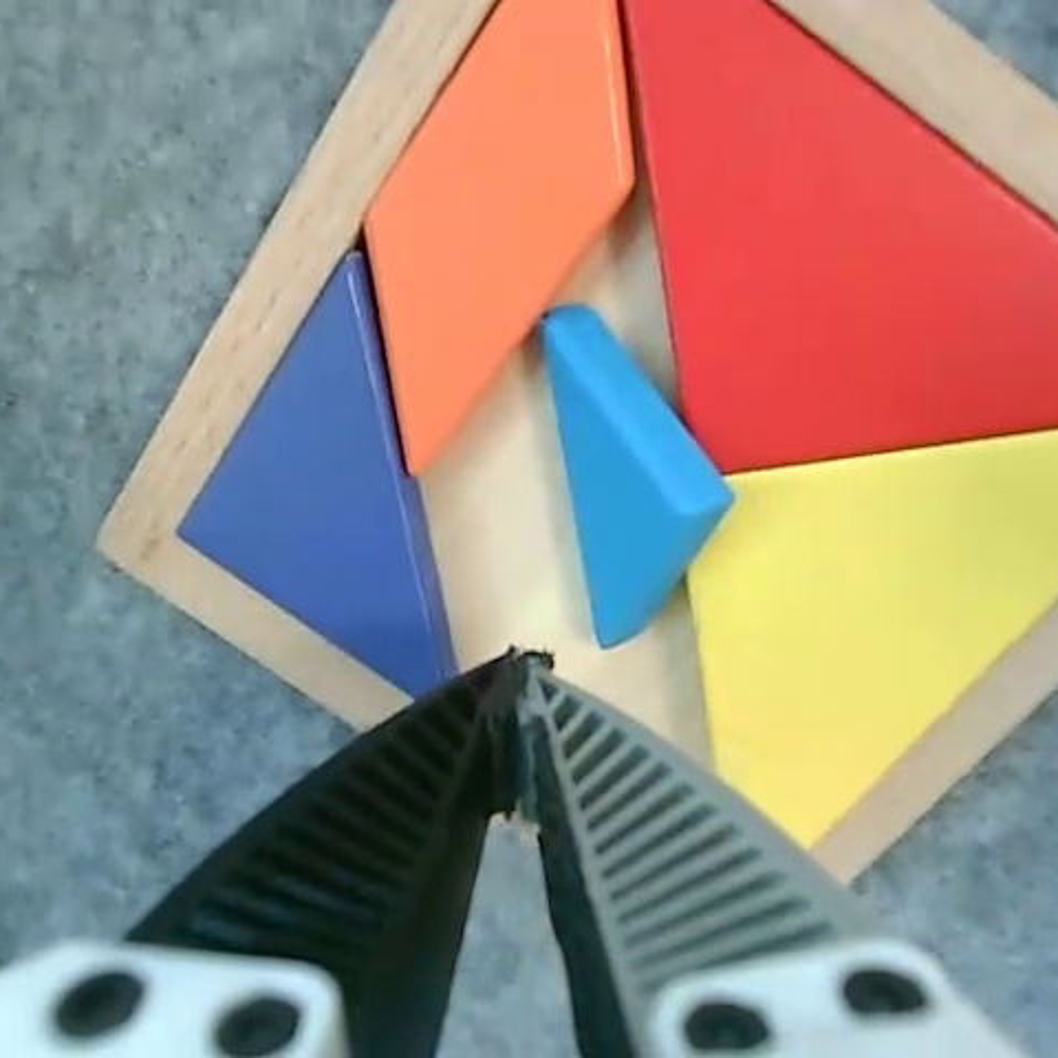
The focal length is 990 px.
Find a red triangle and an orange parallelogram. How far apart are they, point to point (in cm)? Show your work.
Red triangle: at (865, 245), depth ≈ 12.0 cm
Orange parallelogram: at (501, 210), depth ≈ 12.3 cm
Gap in the image plane ≈ 4.4 cm
Depth gap = 12.3 − 12.0 = 0.3 cm
Total distance = √(gap in the image plane² + depth gap²) = √(4.4² + 0.3²) = 4.4 cm
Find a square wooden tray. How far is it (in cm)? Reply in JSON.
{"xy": [298, 263], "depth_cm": 13.0}
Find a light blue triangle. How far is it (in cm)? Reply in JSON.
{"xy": [622, 474], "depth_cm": 12.5}
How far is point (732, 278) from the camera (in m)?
0.123
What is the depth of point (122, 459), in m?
0.152
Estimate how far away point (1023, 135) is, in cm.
11.5
